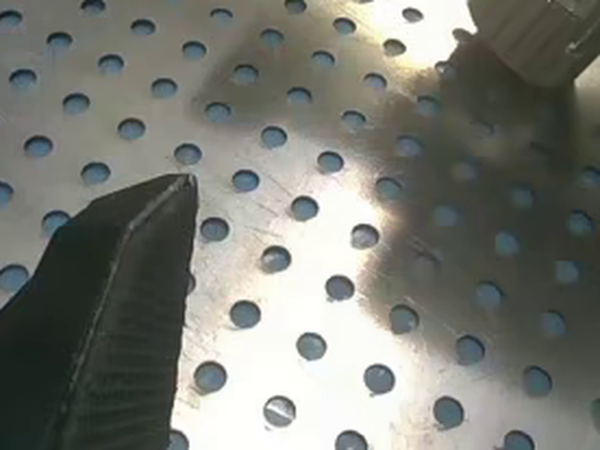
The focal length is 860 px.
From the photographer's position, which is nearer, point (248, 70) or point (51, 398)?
point (51, 398)

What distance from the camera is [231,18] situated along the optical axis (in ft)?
0.749

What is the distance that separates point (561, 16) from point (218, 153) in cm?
9.1

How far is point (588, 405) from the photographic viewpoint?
0.587 feet

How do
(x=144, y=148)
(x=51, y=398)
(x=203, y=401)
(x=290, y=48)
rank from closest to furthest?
(x=51, y=398) < (x=203, y=401) < (x=144, y=148) < (x=290, y=48)

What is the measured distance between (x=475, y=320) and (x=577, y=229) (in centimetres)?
4.0

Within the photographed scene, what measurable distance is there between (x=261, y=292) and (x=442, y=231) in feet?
0.147

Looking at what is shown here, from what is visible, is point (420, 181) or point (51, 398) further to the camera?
point (420, 181)

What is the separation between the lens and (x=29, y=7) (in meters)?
0.218

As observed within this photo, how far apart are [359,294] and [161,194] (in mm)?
95

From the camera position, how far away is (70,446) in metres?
0.066

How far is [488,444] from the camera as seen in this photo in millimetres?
171

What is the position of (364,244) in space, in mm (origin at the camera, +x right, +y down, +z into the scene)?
(14, 4, 193)

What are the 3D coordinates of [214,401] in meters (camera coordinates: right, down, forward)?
(-0.016, 0.033, 0.169)

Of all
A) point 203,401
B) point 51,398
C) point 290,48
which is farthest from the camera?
point 290,48

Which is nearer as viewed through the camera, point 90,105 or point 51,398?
point 51,398

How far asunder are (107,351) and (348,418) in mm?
104

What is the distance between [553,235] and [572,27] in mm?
52

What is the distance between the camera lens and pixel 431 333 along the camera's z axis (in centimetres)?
18.3

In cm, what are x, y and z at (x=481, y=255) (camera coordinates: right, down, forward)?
(4.1, 0.7, 19.5)

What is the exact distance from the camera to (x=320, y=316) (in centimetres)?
18.2

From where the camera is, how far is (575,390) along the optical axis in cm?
18.0

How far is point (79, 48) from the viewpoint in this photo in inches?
8.38
